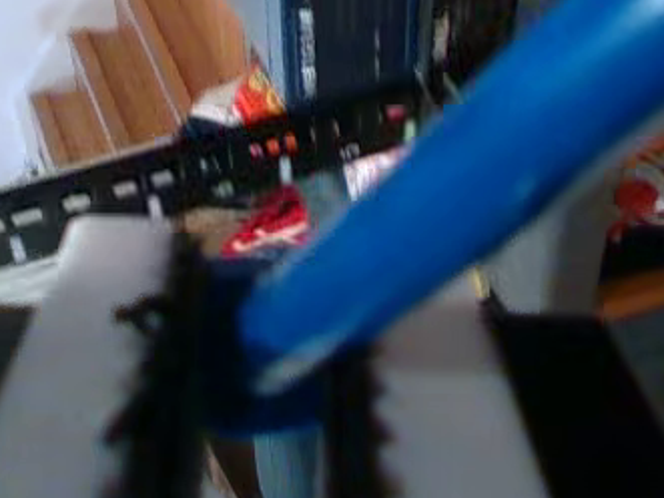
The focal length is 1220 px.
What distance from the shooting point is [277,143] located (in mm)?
398

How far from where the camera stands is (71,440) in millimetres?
73

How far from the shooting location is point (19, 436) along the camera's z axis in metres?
0.073

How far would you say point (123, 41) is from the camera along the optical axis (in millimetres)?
3851

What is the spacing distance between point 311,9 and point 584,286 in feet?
4.652

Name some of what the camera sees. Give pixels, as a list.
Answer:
- cable [584, 65]

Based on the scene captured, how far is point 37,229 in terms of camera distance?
0.386m

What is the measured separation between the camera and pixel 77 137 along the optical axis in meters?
3.891

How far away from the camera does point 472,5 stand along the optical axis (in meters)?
0.363

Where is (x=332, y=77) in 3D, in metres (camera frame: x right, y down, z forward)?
(0.000, -0.054, 0.382)

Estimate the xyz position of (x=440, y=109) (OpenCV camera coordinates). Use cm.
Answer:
(3.4, -4.4, 38.6)

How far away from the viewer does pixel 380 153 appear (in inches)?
15.94
